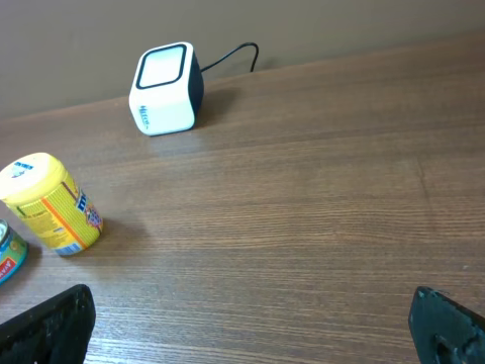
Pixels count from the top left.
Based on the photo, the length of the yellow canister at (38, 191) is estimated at 10 cm.
